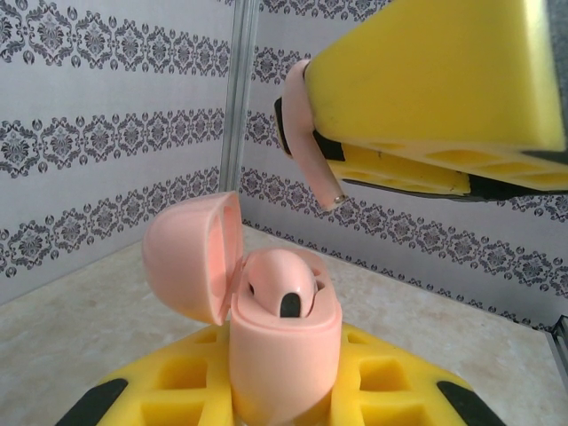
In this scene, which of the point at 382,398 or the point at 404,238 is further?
the point at 404,238

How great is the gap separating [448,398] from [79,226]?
0.582 meters

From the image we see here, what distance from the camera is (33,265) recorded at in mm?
484

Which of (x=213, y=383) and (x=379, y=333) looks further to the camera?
(x=379, y=333)

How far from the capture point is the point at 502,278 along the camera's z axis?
655mm

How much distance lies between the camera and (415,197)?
0.685 meters

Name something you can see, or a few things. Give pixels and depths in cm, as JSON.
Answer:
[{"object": "pink charging case", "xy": [284, 346], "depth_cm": 5.5}]

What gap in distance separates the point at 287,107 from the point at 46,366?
44.5 cm

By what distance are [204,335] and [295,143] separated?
0.048m

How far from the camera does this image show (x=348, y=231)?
0.771 meters

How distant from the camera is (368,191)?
0.724m

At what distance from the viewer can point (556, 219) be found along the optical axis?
590 millimetres

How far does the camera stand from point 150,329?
459mm

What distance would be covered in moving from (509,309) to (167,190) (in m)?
0.706

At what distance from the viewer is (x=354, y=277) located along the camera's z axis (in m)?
0.655

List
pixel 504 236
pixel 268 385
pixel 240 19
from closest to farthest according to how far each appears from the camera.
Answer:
pixel 268 385 → pixel 504 236 → pixel 240 19

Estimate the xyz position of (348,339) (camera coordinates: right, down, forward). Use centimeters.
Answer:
(1.6, 2.8, 8.0)

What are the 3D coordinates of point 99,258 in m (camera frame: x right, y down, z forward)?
(-0.301, 0.072, 0.587)
